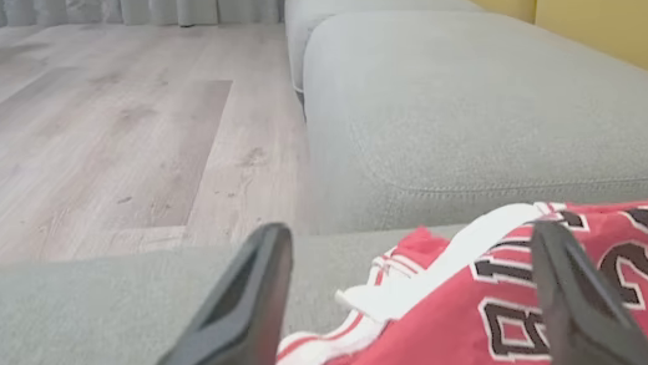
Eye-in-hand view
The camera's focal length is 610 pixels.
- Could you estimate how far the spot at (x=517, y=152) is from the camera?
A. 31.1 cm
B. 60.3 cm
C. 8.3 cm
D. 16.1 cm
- B
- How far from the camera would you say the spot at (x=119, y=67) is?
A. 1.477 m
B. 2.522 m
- B
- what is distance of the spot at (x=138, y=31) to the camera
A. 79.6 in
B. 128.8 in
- B
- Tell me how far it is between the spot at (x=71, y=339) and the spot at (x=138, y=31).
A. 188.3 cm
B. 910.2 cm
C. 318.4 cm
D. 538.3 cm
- C
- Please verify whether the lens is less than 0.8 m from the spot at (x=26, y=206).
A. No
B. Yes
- A
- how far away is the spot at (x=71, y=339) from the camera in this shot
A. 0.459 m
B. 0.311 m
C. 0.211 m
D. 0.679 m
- B
